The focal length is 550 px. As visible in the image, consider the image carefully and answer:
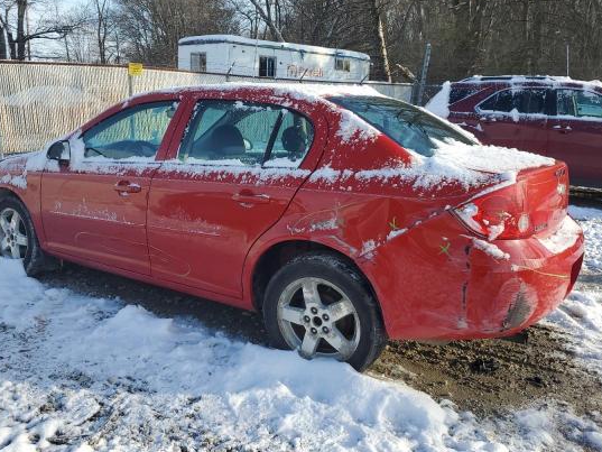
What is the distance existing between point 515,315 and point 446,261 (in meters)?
0.44

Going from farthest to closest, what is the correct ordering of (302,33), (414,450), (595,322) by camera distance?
(302,33)
(595,322)
(414,450)

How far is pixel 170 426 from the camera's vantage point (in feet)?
8.56

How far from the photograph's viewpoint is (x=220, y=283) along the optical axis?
3447 mm

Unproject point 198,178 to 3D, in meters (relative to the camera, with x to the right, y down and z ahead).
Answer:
(-0.64, -0.29, 3.41)

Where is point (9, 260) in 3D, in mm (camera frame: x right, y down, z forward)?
(-2506, 298, 4620)

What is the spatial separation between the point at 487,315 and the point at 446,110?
6.84m

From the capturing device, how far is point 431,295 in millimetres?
2743

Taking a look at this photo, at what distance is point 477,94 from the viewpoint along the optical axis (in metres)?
8.85

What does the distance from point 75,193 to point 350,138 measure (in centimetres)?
225

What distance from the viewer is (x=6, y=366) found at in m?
3.10

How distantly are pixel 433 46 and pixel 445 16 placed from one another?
2.63m

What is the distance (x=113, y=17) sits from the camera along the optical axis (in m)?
52.5

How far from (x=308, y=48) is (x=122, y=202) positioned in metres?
19.2

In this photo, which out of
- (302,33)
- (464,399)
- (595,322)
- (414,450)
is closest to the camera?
(414,450)

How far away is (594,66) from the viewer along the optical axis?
24.8 m

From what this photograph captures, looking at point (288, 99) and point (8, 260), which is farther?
point (8, 260)

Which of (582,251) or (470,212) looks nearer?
(470,212)

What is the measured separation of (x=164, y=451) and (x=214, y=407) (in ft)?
1.29

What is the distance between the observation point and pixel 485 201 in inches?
103

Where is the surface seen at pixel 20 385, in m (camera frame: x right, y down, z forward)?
(-1.52, 0.86, 2.90)

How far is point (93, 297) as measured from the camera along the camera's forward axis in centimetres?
419

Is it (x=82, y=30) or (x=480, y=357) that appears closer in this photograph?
(x=480, y=357)
